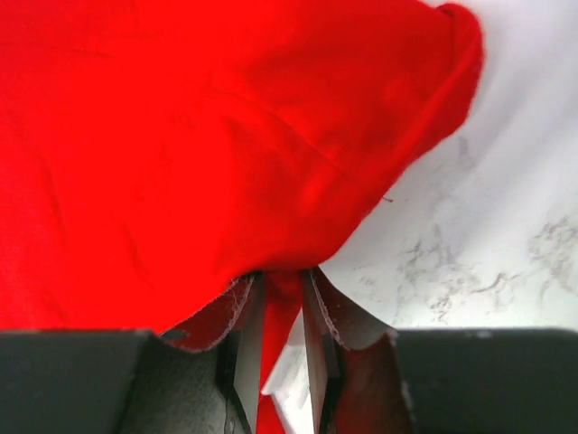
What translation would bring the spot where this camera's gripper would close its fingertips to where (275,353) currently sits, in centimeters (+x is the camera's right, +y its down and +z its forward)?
(-0.4, 4.4, 2.0)

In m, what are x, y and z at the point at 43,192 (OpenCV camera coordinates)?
(-0.105, -0.011, 0.151)

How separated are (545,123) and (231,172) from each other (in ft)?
0.361

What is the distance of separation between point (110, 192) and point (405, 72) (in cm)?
12.2

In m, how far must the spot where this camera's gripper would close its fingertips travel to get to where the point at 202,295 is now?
0.039

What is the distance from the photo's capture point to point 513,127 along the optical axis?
11.9 cm

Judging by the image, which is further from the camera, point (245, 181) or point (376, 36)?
point (245, 181)

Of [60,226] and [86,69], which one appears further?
[60,226]

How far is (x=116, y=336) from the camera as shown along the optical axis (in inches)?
1.35

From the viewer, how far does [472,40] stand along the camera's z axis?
0.346ft

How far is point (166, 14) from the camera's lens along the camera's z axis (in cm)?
11.7

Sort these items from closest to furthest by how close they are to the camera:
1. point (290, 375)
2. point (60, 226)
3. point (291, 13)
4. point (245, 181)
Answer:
point (291, 13) < point (245, 181) < point (60, 226) < point (290, 375)

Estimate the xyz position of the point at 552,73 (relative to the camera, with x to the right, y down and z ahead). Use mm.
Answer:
(84, -46, 111)

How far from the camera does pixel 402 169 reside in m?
0.126

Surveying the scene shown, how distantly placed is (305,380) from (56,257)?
135 millimetres

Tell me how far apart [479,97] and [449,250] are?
0.192ft

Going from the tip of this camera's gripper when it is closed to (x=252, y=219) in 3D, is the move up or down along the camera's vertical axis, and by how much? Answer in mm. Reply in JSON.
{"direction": "up", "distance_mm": 20}

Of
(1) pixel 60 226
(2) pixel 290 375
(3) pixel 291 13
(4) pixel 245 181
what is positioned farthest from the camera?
(2) pixel 290 375

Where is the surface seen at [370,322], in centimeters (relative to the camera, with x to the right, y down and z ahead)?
(2.0, 2.5, 8.3)

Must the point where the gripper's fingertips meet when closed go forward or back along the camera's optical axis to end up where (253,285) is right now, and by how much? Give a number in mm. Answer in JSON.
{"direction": "back", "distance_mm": 38}

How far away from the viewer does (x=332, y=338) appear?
6.9 cm

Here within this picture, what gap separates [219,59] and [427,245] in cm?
10.5

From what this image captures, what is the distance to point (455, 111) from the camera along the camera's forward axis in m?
0.117

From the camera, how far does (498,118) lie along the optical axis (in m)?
0.119

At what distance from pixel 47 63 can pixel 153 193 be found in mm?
60

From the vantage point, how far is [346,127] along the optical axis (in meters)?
0.123
